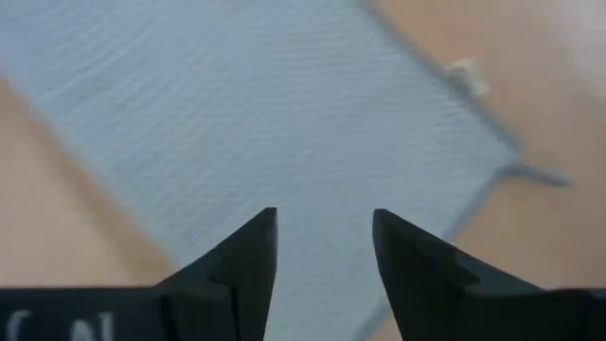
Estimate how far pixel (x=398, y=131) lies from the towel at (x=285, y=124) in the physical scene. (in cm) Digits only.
6.6
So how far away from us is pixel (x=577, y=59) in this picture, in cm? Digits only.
19.3
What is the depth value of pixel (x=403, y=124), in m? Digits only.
0.181
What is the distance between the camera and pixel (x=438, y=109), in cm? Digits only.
18.4
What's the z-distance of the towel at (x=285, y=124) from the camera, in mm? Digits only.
177
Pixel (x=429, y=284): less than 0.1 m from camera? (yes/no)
Yes.
